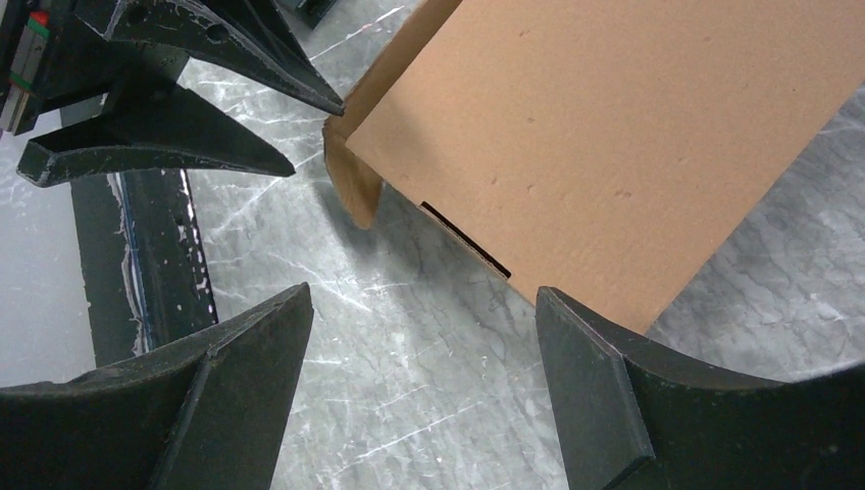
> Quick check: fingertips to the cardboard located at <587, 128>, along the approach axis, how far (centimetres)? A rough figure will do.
Around 10 centimetres forward.
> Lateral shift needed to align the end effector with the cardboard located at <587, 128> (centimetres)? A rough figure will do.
8 centimetres to the right, more or less.
